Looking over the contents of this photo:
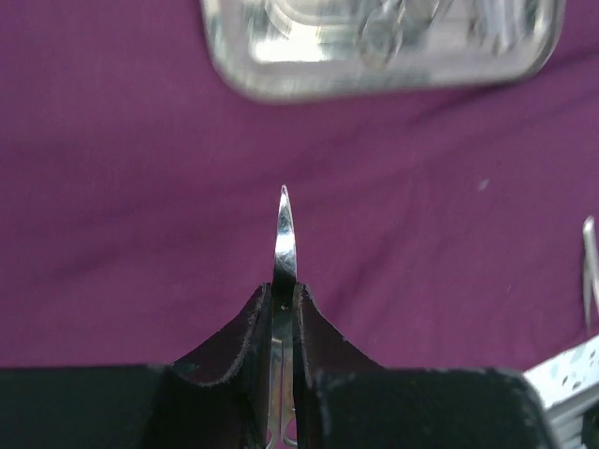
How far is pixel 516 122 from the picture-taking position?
10.66 inches

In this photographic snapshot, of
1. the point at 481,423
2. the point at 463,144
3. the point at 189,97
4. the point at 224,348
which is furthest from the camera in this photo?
the point at 463,144

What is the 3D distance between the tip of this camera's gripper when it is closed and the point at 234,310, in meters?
0.105

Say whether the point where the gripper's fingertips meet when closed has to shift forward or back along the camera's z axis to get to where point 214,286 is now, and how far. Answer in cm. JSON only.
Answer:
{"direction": "forward", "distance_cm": 8.4}

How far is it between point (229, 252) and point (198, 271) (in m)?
0.022

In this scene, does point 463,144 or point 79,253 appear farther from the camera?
point 463,144

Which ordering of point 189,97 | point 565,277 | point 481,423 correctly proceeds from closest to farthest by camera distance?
point 481,423
point 189,97
point 565,277

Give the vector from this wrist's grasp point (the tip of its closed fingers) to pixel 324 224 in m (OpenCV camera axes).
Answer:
(0.021, -0.027, 0.095)

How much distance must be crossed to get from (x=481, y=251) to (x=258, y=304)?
0.243 meters

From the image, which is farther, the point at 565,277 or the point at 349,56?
the point at 565,277

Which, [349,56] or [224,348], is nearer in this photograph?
[224,348]

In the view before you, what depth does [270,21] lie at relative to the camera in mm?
201

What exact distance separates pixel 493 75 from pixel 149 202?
0.806ft

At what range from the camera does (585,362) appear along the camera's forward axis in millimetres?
399

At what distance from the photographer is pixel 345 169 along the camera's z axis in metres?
0.233

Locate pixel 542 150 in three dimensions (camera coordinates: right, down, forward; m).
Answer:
(0.192, -0.063, 0.293)

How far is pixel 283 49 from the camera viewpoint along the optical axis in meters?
0.207

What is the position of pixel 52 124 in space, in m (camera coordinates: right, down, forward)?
(-0.127, -0.052, 0.181)

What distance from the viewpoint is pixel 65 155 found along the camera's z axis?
0.611ft

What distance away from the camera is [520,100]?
10.41 inches

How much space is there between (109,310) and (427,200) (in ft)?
0.727

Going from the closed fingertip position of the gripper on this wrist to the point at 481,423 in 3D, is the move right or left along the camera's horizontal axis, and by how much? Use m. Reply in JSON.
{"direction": "right", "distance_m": 0.023}

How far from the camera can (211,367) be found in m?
0.070

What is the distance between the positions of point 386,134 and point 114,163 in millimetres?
162

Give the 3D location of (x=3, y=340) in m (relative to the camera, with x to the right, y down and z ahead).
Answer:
(-0.167, 0.062, 0.200)

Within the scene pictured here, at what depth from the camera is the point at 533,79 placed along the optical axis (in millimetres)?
264

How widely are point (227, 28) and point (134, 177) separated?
9.5 centimetres
